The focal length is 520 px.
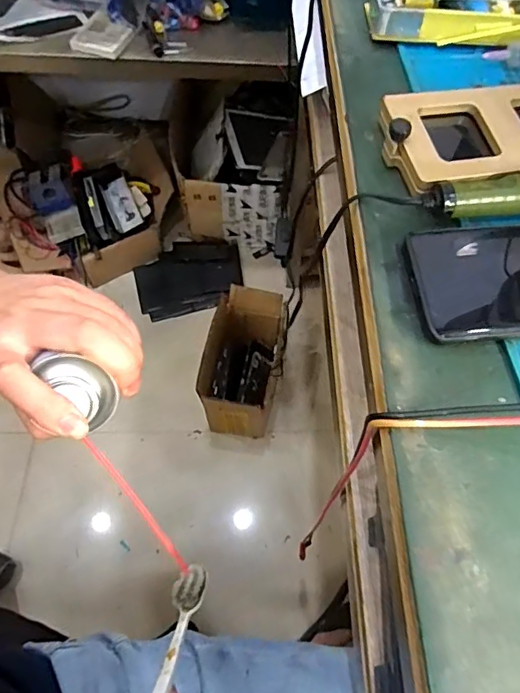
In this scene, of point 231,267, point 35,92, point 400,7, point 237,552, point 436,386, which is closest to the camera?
point 436,386

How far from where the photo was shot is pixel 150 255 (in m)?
1.22

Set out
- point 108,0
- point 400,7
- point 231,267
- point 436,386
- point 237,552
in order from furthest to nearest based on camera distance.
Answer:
point 231,267 > point 237,552 > point 108,0 > point 400,7 > point 436,386

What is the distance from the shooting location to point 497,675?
0.21 m

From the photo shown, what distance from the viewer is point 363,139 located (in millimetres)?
358

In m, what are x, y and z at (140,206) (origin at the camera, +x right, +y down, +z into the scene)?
(-0.264, -0.319, 1.200)

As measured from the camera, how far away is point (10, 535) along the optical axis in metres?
0.93

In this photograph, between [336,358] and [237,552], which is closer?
[336,358]

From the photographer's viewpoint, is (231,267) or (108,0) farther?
(231,267)

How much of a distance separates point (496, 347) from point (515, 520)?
94 millimetres

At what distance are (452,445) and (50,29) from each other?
85.1cm

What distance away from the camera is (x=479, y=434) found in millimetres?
257

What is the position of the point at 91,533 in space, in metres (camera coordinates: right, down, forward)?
(-0.304, 0.342, 0.981)

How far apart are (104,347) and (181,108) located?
111.3 cm

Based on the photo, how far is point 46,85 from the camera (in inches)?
53.35

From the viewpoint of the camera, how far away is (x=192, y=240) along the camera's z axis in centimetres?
124.8

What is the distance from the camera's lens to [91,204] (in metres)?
1.13

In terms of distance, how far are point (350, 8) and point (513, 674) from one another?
0.47 metres

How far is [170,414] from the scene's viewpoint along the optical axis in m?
1.06

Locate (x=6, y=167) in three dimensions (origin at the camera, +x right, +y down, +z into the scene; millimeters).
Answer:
(-549, -395, 1188)

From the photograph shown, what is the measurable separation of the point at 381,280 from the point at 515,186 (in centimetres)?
10.4

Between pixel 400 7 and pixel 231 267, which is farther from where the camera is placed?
pixel 231 267

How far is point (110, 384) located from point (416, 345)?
17.5cm
